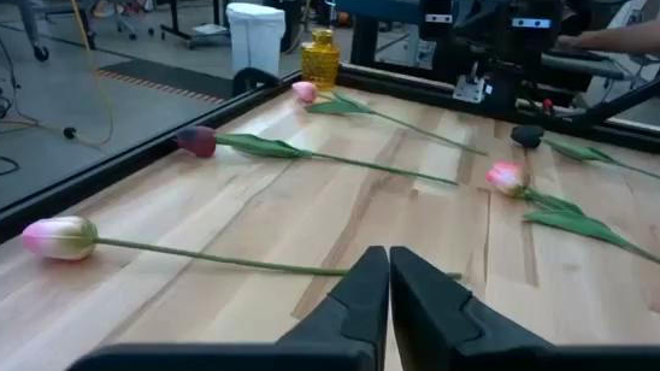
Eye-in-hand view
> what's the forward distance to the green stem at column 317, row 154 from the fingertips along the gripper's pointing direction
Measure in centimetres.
37.2 centimetres
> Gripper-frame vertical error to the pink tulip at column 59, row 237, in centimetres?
down 6.6 centimetres
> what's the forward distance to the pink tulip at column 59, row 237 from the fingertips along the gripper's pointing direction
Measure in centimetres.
14.7 centimetres
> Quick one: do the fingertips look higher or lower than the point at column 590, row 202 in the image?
lower
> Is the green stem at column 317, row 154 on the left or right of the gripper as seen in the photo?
left
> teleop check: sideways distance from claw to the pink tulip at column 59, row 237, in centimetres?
left 21.8 centimetres
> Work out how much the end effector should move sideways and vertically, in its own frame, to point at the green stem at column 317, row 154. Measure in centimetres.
left 5.7 centimetres, down 6.3 centimetres
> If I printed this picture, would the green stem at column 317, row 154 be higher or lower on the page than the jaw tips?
higher
